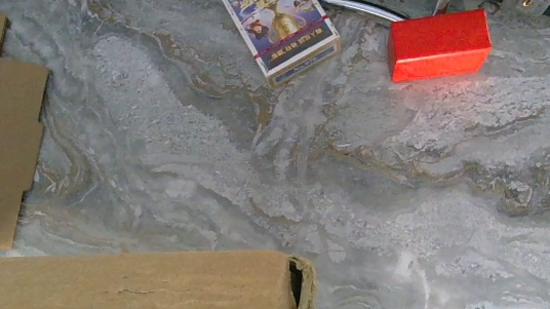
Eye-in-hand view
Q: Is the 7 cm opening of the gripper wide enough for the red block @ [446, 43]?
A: yes
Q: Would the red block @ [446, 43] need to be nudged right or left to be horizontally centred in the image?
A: left
